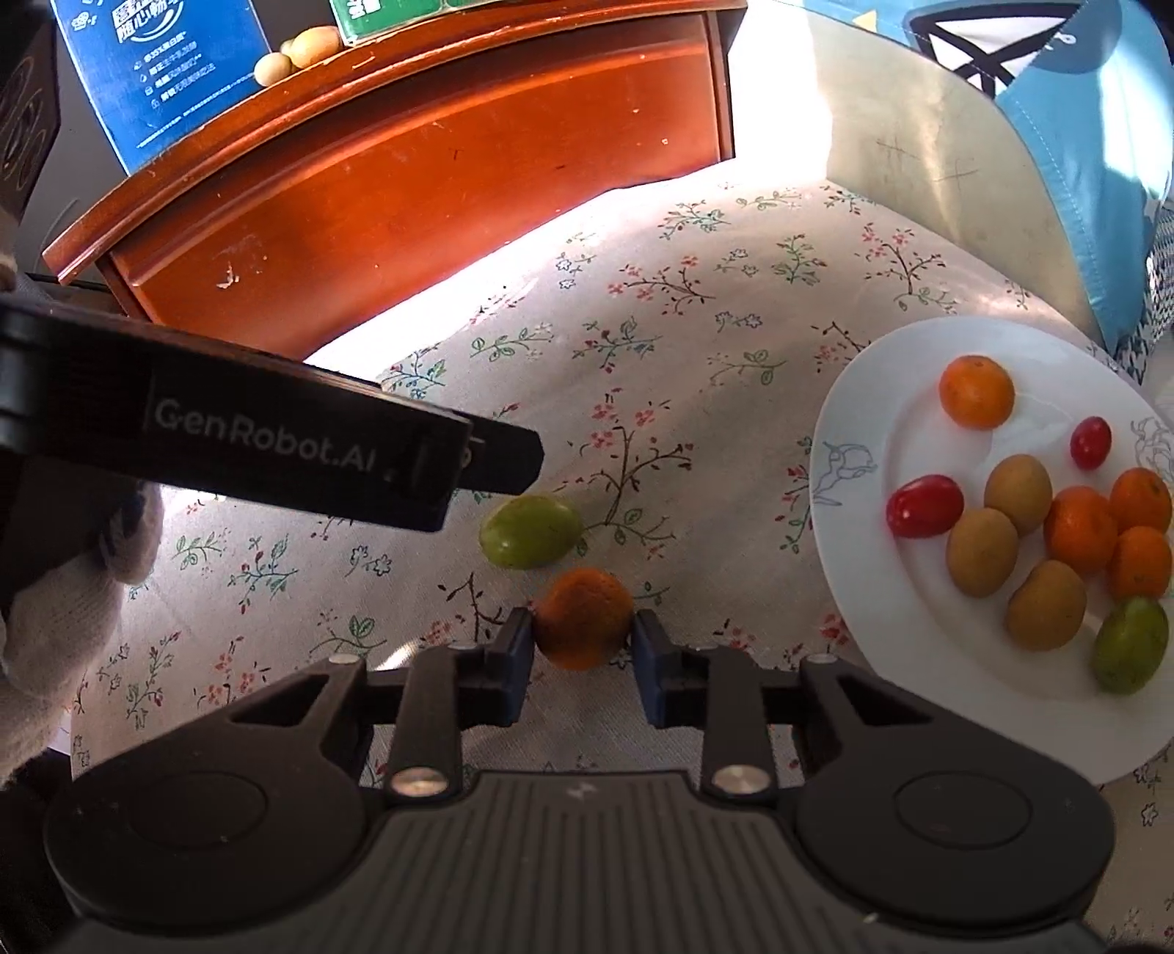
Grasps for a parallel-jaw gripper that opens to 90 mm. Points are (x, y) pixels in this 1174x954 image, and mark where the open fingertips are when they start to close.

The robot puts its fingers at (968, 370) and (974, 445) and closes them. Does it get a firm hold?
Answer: Yes

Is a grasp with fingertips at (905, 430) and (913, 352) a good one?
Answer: No

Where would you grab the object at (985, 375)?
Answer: [[932, 371], [1014, 442]]

